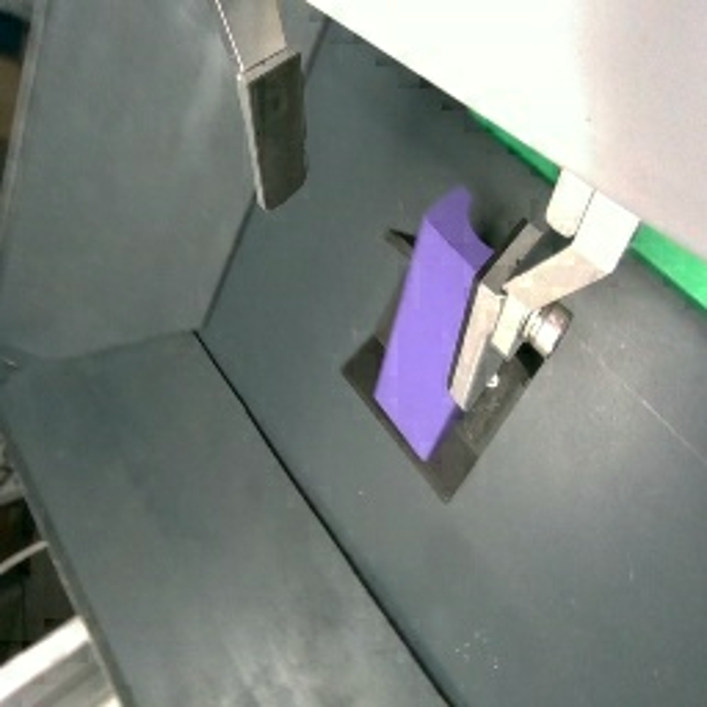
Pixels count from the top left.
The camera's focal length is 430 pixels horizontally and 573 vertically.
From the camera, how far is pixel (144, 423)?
0.462 m
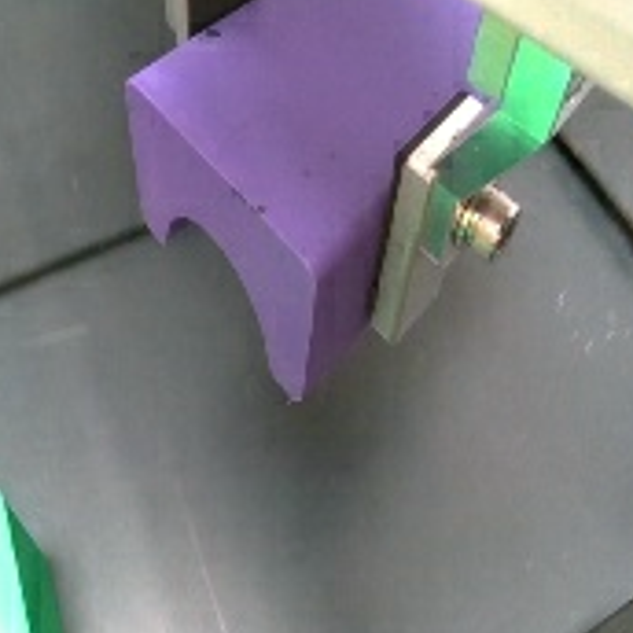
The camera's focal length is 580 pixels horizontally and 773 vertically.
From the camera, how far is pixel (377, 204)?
0.130 m
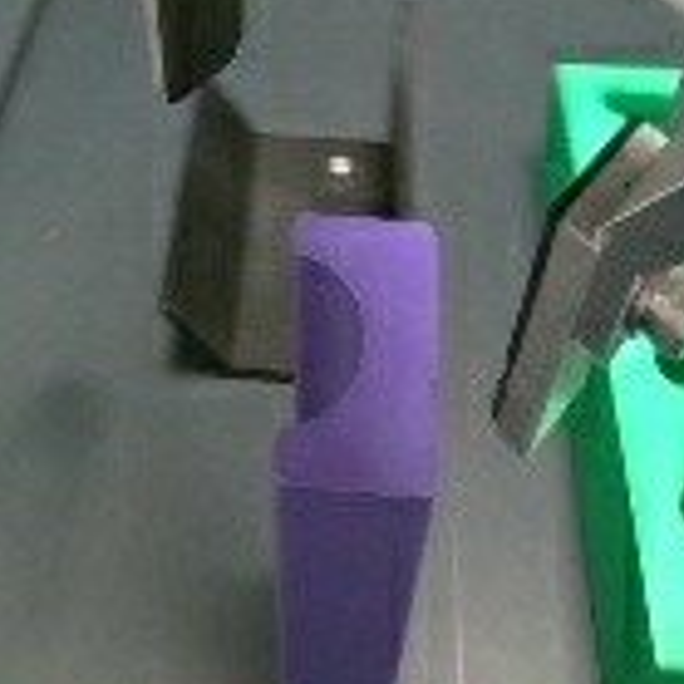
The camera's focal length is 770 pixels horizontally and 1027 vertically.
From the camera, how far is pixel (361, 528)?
0.169 m
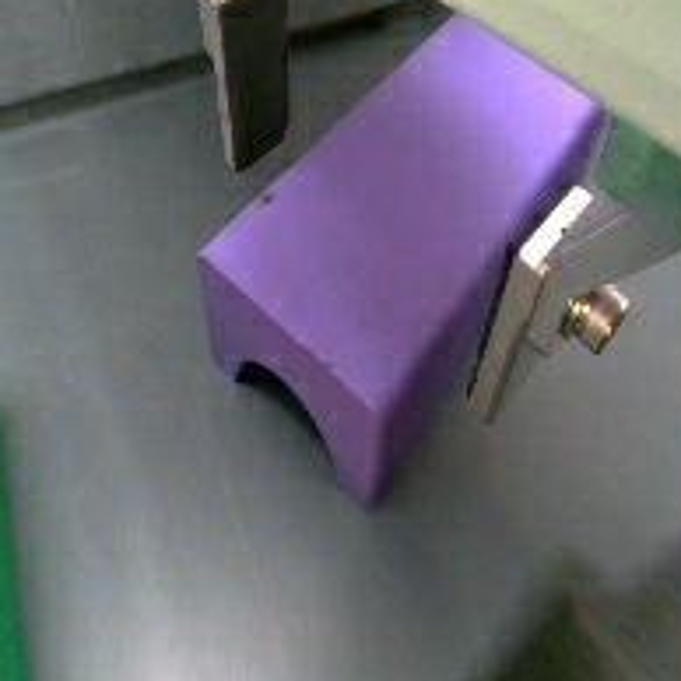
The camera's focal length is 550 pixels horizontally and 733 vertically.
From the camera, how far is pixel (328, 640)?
0.129 m
